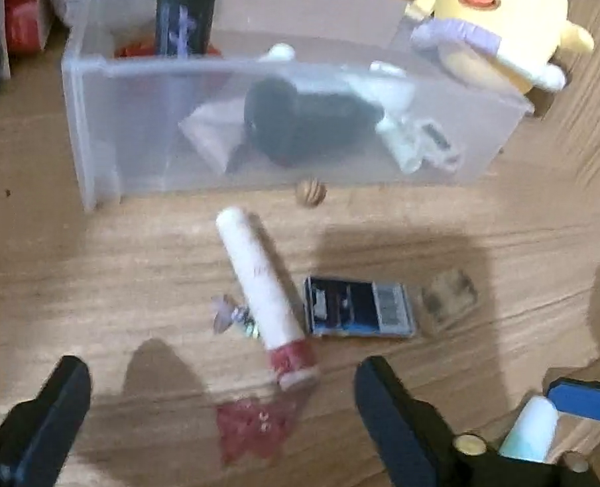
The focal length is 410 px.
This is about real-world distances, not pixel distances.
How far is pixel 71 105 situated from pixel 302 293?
123 mm

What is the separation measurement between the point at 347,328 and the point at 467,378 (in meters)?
0.068

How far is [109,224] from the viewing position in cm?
17.2

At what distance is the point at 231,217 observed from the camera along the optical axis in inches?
7.00

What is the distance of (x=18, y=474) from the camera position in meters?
0.052

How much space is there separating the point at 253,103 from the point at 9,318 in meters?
0.134

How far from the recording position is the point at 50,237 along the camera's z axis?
0.519ft

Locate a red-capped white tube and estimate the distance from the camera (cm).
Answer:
(266, 297), 15.3 cm

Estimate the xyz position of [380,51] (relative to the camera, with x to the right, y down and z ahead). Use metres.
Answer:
(0.079, -0.172, 0.336)

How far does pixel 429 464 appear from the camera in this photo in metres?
0.069

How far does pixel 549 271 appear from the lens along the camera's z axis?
0.243 m

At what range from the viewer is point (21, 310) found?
13.4 cm

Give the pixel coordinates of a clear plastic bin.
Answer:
[117, 138]

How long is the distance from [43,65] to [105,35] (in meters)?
0.056

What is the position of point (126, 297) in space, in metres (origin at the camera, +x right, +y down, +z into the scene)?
(-0.070, 0.022, 0.152)

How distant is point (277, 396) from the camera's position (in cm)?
14.5

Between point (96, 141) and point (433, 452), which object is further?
point (96, 141)

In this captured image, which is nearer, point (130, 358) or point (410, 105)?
point (130, 358)
